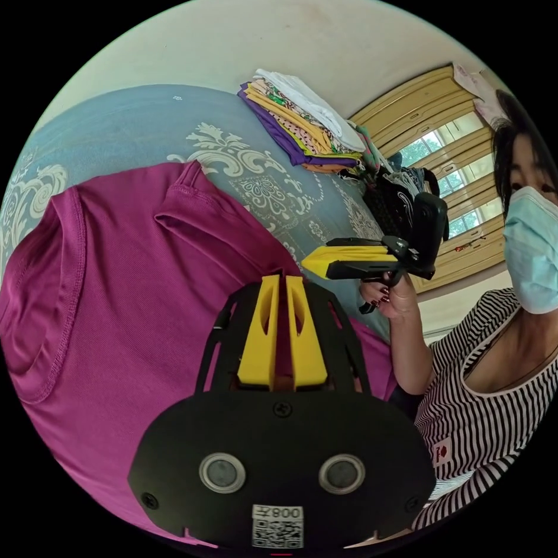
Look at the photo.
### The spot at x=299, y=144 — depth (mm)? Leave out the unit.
363

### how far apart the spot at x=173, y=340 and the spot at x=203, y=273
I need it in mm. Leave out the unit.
72

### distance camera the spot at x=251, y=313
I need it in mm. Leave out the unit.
91

